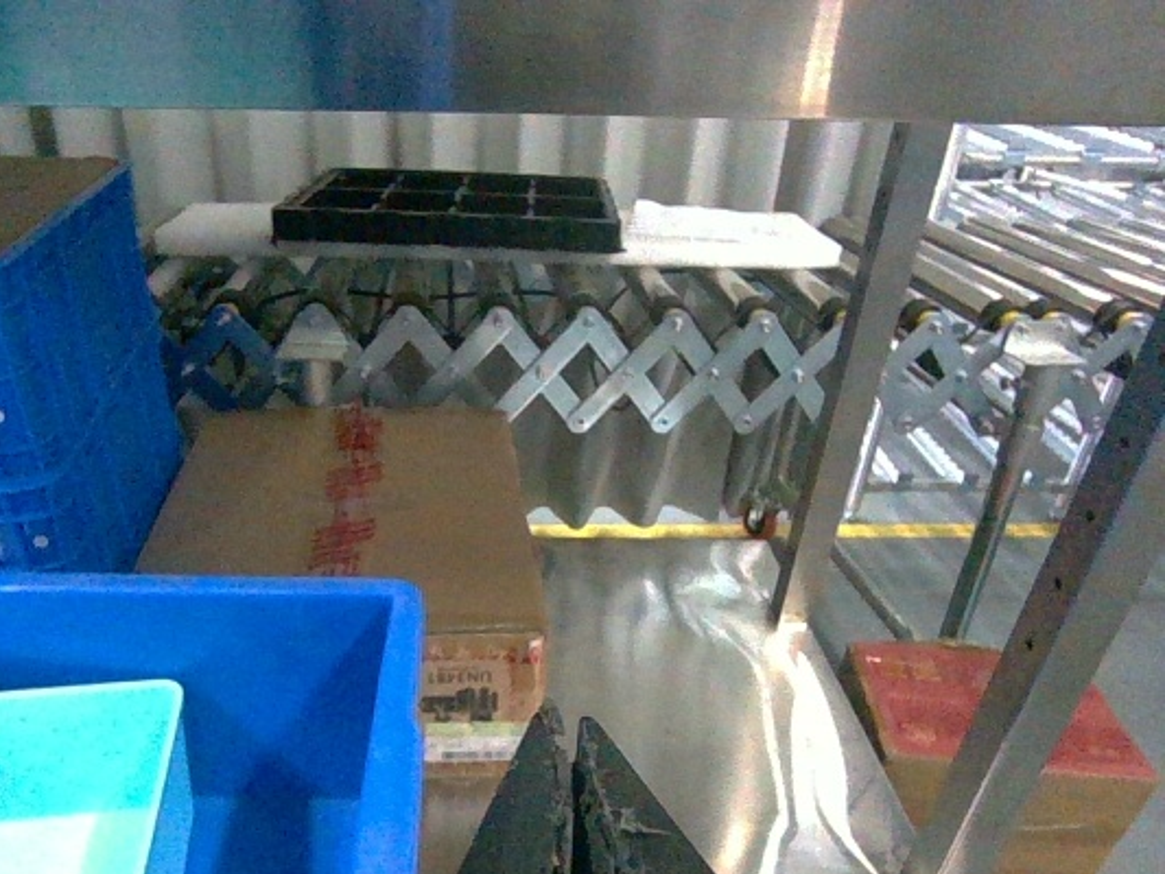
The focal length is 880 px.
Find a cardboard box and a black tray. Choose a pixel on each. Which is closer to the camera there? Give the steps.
Cardboard box: pixel (405, 492), depth: about 96.5 cm
Black tray: pixel (350, 206), depth: about 128.1 cm
Compare the depths: 96.5 < 128.1
Closer to the camera: cardboard box
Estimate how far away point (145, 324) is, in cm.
95.8
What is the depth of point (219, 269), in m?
1.24
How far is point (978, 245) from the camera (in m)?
1.45
